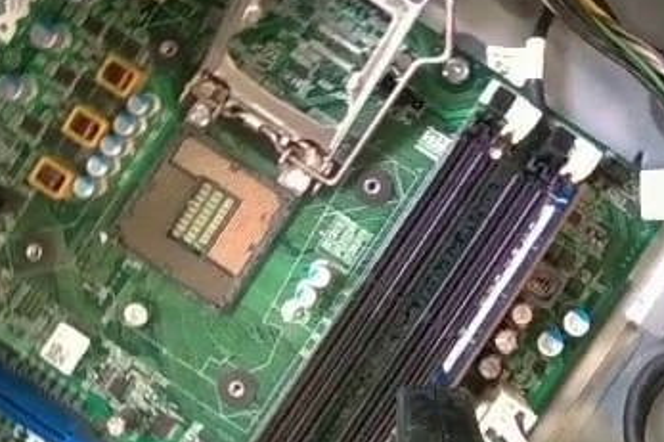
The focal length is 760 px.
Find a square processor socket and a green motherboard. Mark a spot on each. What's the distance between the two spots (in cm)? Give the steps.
Square processor socket: at (211, 217), depth ≈ 23.1 cm
Green motherboard: at (20, 94), depth ≈ 22.5 cm
Difference in the image plane ≈ 6.7 cm
Depth difference = 23.1 - 22.5 = 0.6 cm
Distance = √(difference in the image plane² + depth difference²) = √(6.7² + 0.6²) = 6.7 cm
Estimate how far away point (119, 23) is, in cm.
23.0
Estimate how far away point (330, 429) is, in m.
0.228
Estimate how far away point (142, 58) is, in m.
0.231
